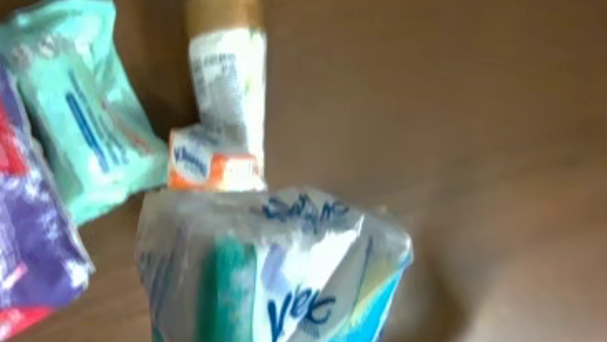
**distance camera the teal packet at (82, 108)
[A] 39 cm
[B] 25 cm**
[B]

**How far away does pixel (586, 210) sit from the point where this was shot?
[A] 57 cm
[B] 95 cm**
[A]

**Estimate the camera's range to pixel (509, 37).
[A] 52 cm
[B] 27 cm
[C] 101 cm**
[A]

